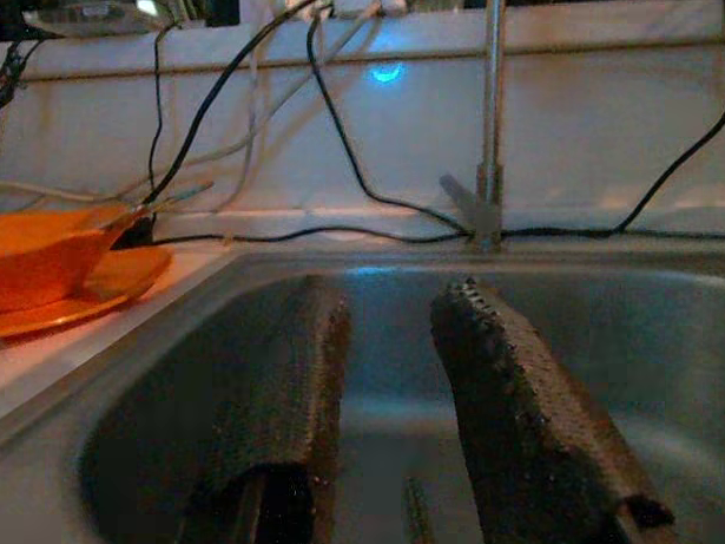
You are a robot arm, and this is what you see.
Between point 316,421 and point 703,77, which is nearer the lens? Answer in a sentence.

Point 316,421 is closest.

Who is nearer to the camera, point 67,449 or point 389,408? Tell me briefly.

Point 67,449.

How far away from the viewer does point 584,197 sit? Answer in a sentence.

It's roughly 49.9 centimeters from the lens.

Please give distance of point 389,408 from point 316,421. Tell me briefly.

Roughly 42.2 centimeters in a straight line.

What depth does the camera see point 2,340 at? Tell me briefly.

Close to 31.9 centimeters.

